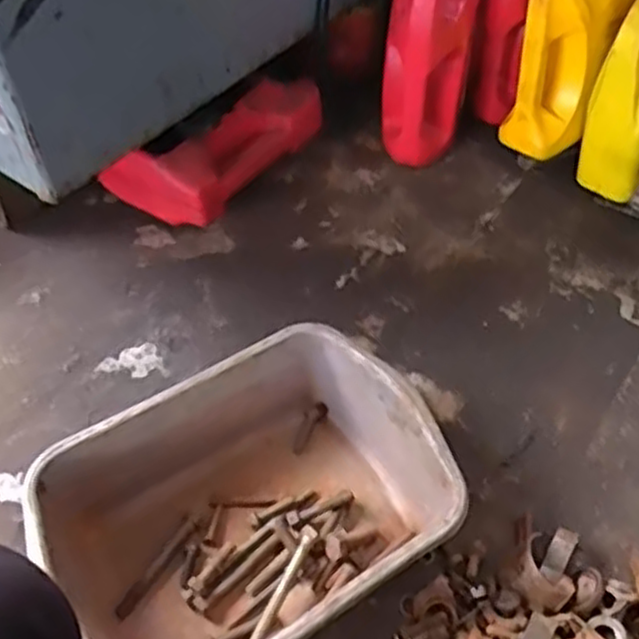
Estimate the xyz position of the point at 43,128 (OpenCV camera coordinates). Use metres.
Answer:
(-0.250, -0.175, 0.705)

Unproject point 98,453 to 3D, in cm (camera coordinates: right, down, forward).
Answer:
(-19.7, 12.0, 70.1)

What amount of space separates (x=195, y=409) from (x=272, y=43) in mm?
430

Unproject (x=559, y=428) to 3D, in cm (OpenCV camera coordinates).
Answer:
(26.3, 11.9, 80.3)

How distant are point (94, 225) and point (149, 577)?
0.466m

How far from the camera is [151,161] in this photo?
892 millimetres

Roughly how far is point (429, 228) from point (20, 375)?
20.37 inches

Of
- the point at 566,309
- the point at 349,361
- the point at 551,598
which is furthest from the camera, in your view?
the point at 566,309

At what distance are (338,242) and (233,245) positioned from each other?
13.4cm

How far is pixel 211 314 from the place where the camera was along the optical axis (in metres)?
0.895

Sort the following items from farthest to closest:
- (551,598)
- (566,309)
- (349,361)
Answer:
1. (566,309)
2. (349,361)
3. (551,598)

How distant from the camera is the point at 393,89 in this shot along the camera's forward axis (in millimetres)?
939

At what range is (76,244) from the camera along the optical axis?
97.3 centimetres

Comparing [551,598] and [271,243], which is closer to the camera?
[551,598]

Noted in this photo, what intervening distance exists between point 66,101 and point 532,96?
21.87 inches

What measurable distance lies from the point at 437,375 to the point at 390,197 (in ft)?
0.904

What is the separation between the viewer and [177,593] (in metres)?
0.705

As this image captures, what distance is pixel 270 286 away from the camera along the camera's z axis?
92.1 centimetres

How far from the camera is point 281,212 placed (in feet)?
3.212

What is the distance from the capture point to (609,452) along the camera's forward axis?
780 millimetres

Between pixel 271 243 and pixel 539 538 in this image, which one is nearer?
pixel 539 538

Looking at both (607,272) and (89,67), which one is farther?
(607,272)

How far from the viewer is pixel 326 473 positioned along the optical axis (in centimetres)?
77.7
